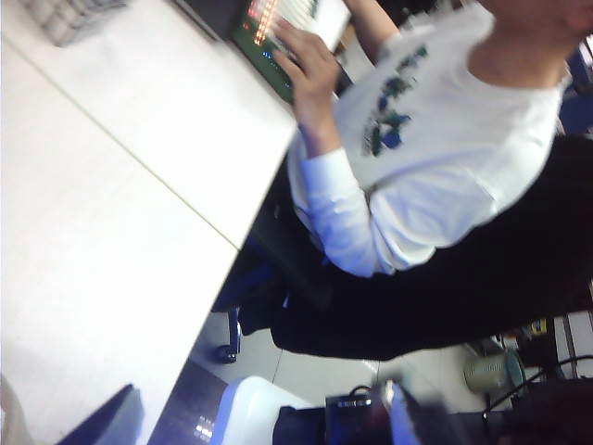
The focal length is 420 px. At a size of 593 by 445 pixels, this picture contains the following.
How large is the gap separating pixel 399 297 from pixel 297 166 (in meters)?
0.32

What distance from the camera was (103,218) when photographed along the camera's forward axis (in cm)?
36.3

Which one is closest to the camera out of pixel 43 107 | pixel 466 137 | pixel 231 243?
pixel 43 107

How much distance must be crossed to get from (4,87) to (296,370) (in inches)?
52.64

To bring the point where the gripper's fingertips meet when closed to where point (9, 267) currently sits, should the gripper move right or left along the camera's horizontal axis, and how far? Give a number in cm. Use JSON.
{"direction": "left", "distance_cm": 19.9}

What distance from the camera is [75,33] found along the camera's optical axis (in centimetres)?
37.5

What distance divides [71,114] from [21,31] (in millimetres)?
77

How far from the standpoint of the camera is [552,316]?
2.479 ft

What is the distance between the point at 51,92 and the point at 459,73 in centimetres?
56.6

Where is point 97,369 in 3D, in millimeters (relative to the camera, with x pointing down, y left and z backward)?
(111, 158, -323)

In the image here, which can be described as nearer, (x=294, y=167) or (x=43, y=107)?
(x=43, y=107)

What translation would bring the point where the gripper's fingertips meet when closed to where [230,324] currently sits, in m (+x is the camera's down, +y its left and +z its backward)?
(0.266, 0.215, -1.178)

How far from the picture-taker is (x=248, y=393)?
435 millimetres

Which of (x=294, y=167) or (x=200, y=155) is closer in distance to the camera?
(x=200, y=155)

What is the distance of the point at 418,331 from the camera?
82.5cm

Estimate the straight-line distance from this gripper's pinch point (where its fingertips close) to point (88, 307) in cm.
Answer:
28.7

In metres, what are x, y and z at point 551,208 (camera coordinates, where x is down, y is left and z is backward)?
(-0.027, -0.438, -0.749)

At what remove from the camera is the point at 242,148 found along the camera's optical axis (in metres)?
0.53

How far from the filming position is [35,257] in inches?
12.36

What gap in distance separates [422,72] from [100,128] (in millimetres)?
545

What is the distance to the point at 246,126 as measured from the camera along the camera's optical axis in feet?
1.81

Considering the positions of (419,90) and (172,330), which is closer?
(172,330)

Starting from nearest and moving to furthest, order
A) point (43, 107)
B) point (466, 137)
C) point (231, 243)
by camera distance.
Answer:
point (43, 107)
point (231, 243)
point (466, 137)

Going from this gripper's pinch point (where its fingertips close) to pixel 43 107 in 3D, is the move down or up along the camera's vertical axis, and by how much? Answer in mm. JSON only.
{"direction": "up", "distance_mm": 135}

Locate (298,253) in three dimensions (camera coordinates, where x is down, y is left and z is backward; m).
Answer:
(0.054, 0.010, -0.756)

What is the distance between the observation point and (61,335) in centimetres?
31.1

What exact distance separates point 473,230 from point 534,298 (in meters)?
0.15
